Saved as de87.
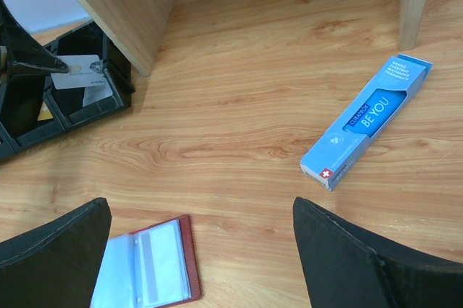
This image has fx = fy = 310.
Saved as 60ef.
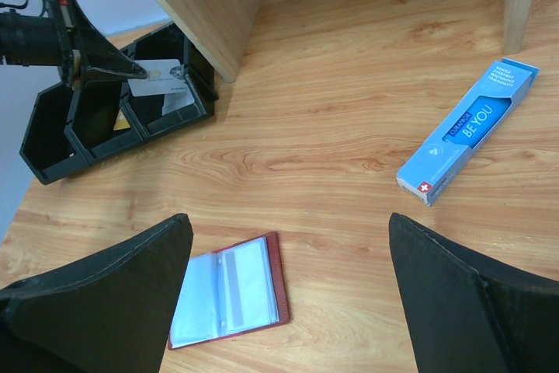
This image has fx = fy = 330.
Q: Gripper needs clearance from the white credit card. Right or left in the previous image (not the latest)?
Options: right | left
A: right
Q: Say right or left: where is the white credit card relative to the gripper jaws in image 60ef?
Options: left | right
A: left
